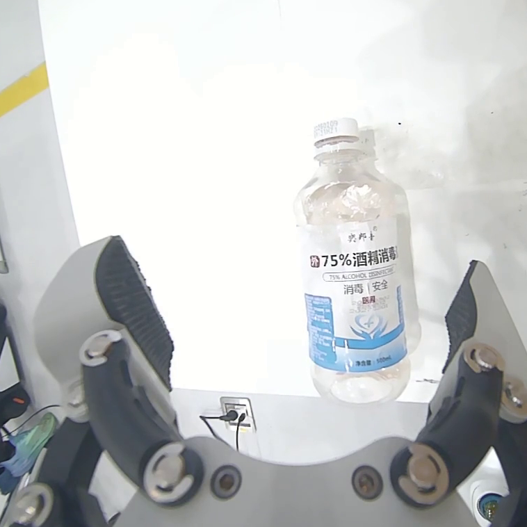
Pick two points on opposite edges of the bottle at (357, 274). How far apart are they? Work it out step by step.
Physical size ≈ 17.3 cm
Opposite edges: (342, 118), (370, 402)
Size in pixels = sqrt((370 - 342)^2 + (402 - 118)^2) = 285 px
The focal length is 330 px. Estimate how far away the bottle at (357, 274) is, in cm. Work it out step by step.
Depth = focal length * physical size / size in pixels = 330 * 17.3 / 285 = 20.0 cm
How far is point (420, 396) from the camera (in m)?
0.251
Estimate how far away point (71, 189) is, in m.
0.356
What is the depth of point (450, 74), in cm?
21.1
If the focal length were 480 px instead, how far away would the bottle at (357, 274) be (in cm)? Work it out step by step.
Depth = focal length * physical size / size in pixels = 480 * 17.3 / 285 = 29.1 cm
